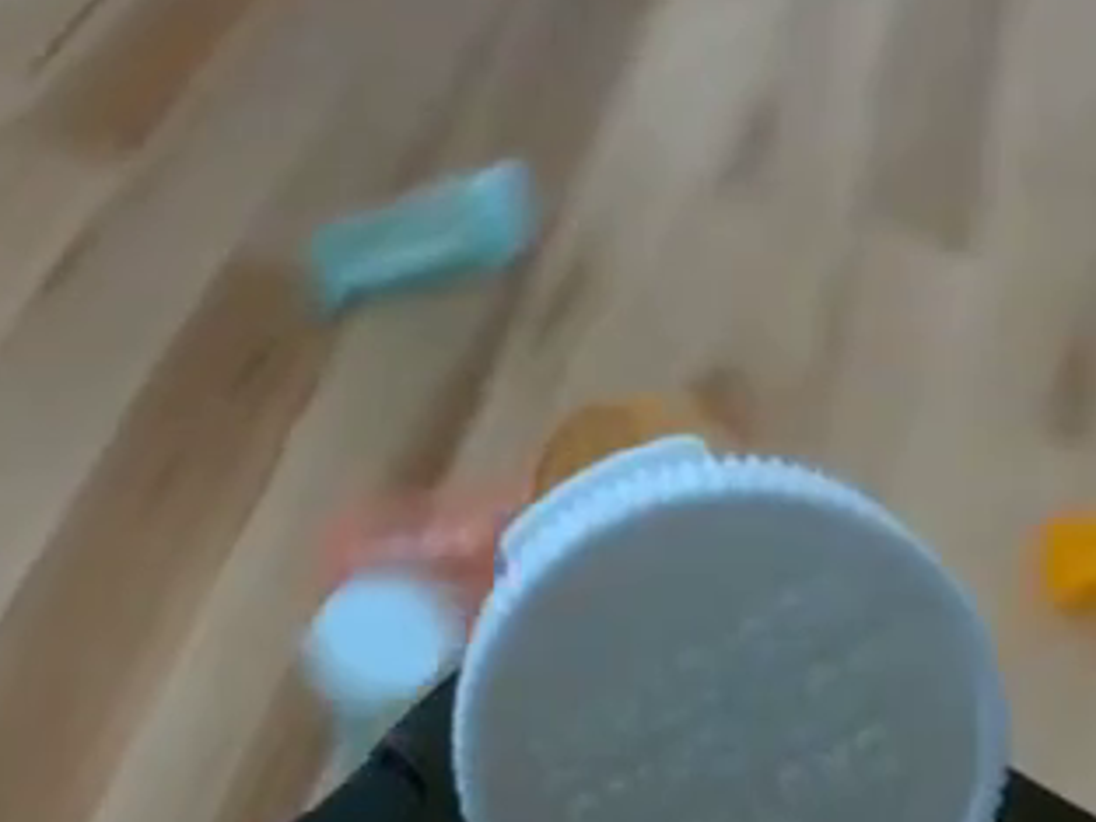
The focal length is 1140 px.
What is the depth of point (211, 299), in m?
0.328
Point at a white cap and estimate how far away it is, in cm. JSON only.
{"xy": [733, 718], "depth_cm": 5.7}
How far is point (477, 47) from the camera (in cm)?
39.4
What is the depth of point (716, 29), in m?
0.415
